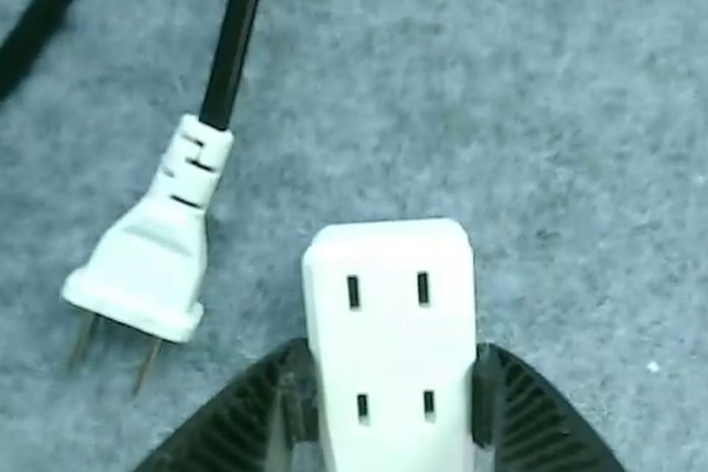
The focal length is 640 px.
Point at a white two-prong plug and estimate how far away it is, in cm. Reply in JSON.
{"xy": [139, 269], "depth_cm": 11.3}
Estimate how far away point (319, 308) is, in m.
0.110
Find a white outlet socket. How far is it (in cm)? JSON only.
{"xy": [391, 309], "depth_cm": 11.0}
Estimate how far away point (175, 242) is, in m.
0.113
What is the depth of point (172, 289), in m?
0.114
